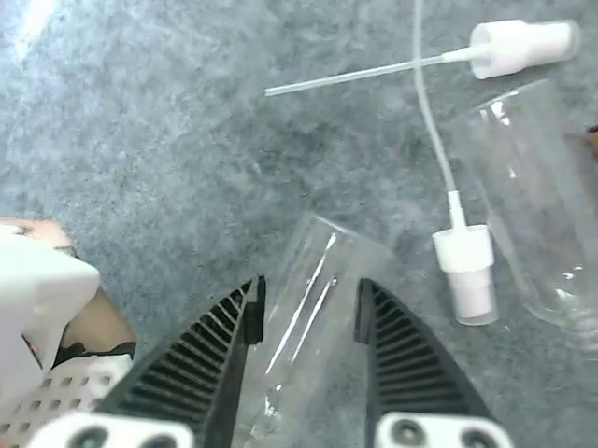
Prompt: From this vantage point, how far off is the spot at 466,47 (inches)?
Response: 8.2

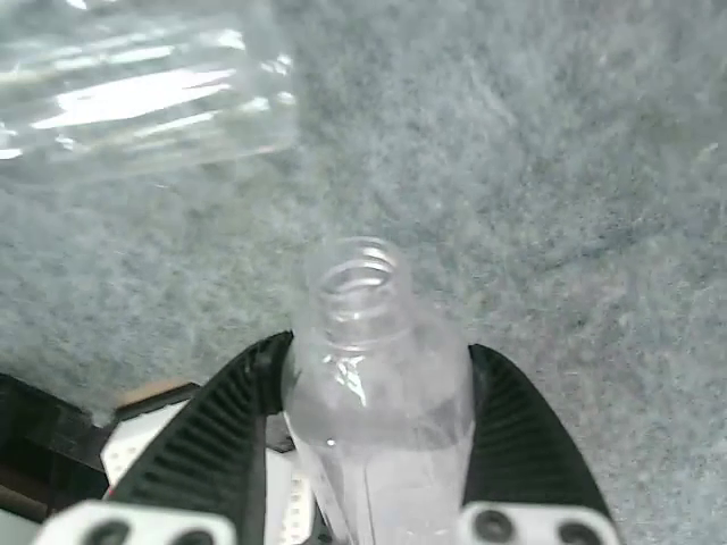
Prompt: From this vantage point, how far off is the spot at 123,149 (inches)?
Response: 7.3

